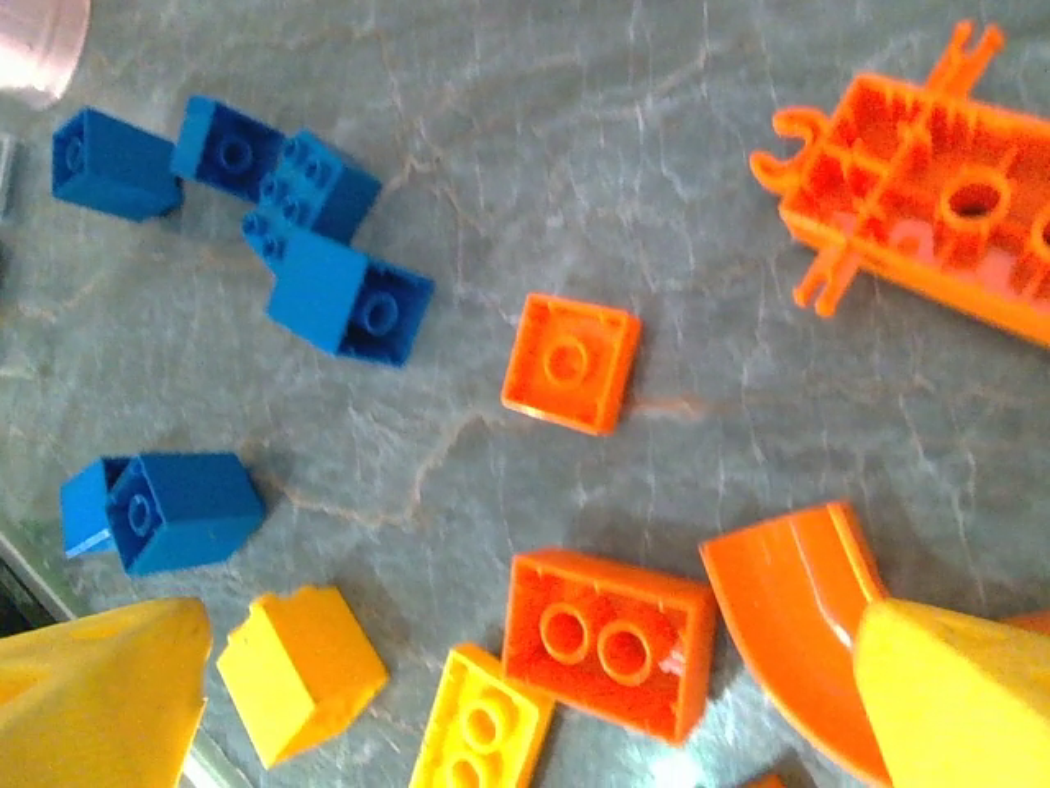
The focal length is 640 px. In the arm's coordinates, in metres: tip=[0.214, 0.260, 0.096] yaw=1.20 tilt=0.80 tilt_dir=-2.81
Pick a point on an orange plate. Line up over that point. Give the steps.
Orange plate: pixel (611, 636)
Where the gripper would land: (710, 562)
Error right in the picture ≈ -0.018 m
Error up in the picture ≈ -0.015 m
Picture right, in the arm's axes = (cos(yaw), sin(yaw)) = (cos(1.20), sin(1.20)) = (0.362, 0.932)
Picture up, in the arm's axes = (-sin(yaw), cos(yaw)) = (-0.932, 0.362)
Move = error right · picture right + error up · picture up = -0.018 · (0.362, 0.932) + (-0.015) · (-0.932, 0.362) = (0.007, -0.022) m
New position = tip + move = (0.214, 0.260) + (0.007, -0.022) = (0.221, 0.238) m
Distance to move = √(0.007² + (-0.022)²) = 0.023 m
Lined up before moving (within 0.02 m)? 0.023 ≥ 0.02, so no
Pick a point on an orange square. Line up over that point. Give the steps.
Orange square: pixel (575, 345)
Where the gripper would land: (710, 562)
Error right in the picture ≈ -0.031 m
Error up in the picture ≈ 0.057 m
Picture right, in the arm's axes = (cos(yaw), sin(yaw)) = (cos(1.20), sin(1.20)) = (0.362, 0.932)
Picture up, in the arm's axes = (-sin(yaw), cos(yaw)) = (-0.932, 0.362)
Move = error right · picture right + error up · picture up = -0.031 · (0.362, 0.932) + 0.057 · (-0.932, 0.362) = (-0.064, -0.008) m
New position = tip + move = (0.214, 0.260) + (-0.064, -0.008) = (0.150, 0.252) m
Distance to move = √((-0.064)² + (-0.008)²) = 0.064 m
Lined up before moving (within 0.02 m)? 0.064 ≥ 0.02, so no
